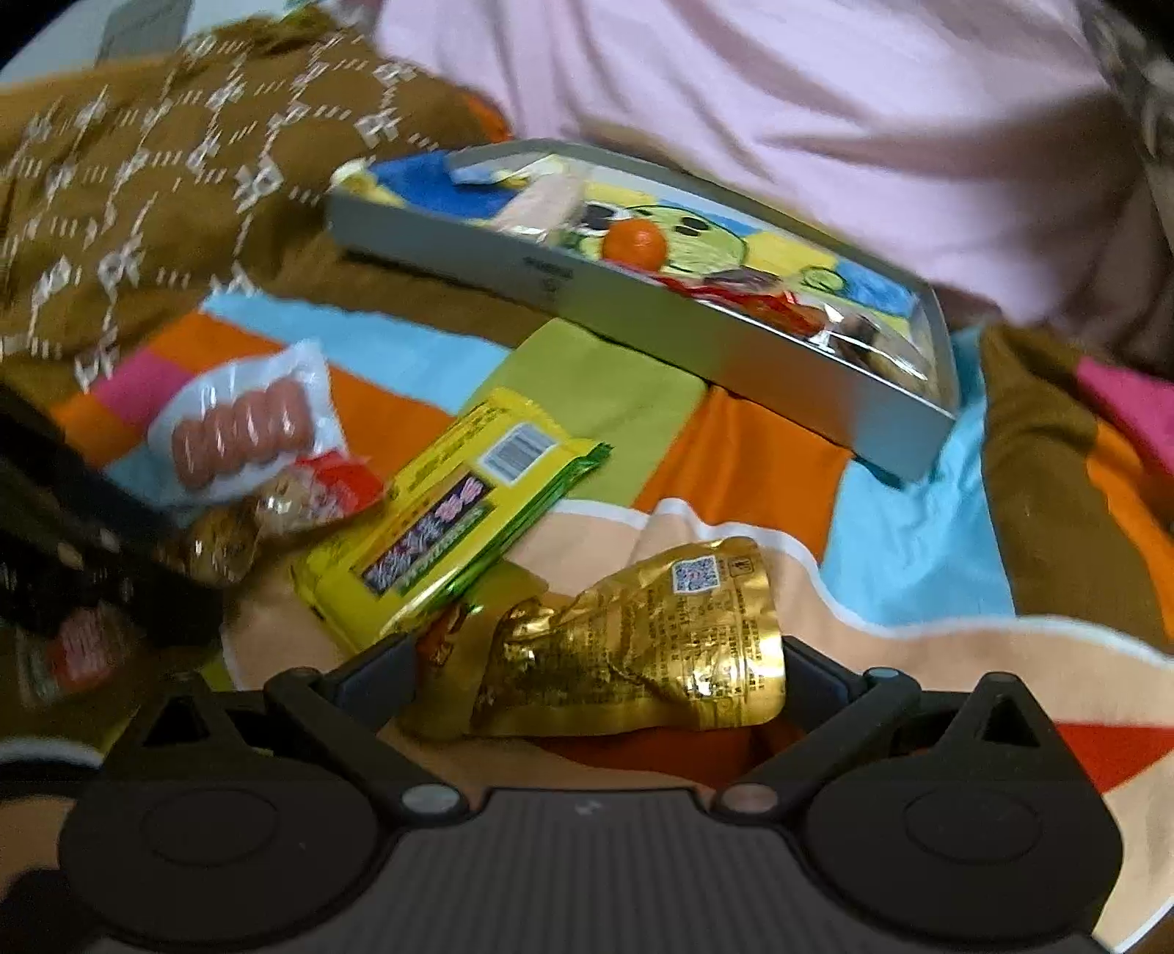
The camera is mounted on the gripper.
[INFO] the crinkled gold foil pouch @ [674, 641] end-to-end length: 80 mm
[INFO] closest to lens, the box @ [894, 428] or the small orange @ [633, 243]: the box
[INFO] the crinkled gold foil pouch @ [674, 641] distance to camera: 142 mm
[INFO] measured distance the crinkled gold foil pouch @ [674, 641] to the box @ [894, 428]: 129 mm
